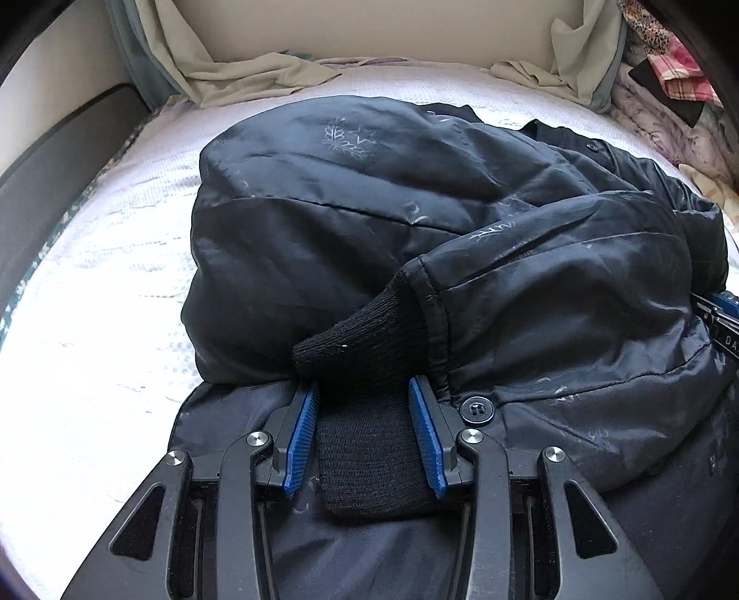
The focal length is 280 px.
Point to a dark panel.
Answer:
[55, 152]

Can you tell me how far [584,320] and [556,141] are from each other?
9.78 inches

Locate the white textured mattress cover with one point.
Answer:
(92, 323)

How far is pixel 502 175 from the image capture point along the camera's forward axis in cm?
12.9

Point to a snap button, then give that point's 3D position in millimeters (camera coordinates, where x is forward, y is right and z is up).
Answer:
(475, 408), at (92, 41, -34)

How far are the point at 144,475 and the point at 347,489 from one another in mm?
117

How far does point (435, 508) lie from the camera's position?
0.079m

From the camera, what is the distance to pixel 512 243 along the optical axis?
9.6 centimetres

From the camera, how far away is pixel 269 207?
0.343 feet

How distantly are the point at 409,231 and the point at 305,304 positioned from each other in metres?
0.050

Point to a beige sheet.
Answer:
(258, 74)

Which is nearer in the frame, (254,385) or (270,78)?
(254,385)

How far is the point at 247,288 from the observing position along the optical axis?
10.4 centimetres

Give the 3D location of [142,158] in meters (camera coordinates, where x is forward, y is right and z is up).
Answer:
(0.392, -0.452, 0.322)

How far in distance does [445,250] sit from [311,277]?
0.164 feet

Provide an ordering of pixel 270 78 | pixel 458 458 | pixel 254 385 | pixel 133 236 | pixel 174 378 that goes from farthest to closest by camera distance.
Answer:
pixel 270 78 > pixel 133 236 > pixel 174 378 > pixel 254 385 > pixel 458 458

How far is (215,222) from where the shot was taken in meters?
0.109

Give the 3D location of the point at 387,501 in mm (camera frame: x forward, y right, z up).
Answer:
(81, 9, -64)

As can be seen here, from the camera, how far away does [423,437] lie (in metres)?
0.083

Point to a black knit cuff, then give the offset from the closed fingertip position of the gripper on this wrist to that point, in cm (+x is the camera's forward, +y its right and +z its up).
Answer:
(365,332), offset (-3.3, 0.2, 2.8)

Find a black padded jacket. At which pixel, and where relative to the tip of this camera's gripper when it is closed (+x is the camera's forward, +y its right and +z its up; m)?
(323,207), offset (-0.025, -0.014, 0.076)

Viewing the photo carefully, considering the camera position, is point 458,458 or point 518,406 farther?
point 518,406

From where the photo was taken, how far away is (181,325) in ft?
0.513
